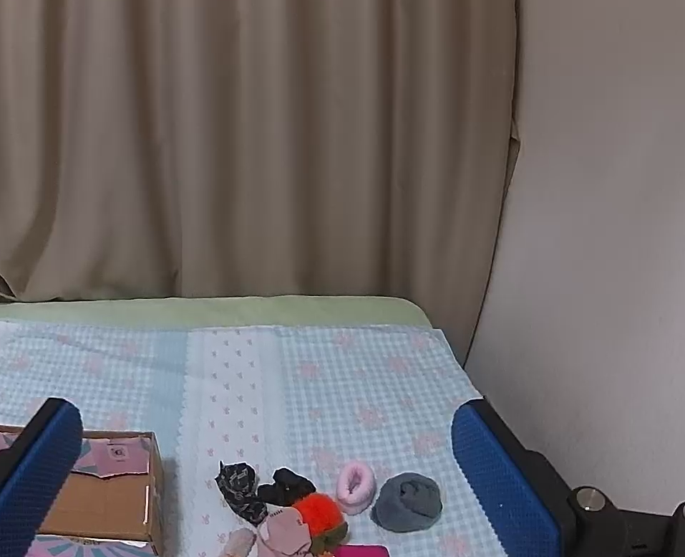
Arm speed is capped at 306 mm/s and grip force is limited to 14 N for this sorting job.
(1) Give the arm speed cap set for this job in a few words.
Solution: 306 mm/s
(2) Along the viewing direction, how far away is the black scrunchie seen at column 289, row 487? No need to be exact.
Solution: Approximately 53 cm.
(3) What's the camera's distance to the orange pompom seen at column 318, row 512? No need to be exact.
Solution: About 47 cm from the camera.
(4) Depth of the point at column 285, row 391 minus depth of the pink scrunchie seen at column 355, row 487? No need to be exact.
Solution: The point at column 285, row 391 is farther by 17 cm.
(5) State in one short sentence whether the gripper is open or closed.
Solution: The gripper is open.
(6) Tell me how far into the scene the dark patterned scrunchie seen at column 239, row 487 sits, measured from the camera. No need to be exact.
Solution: I'd say 51 cm.
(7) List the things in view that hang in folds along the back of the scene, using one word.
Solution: Curtain
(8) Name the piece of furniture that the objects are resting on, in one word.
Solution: Bed
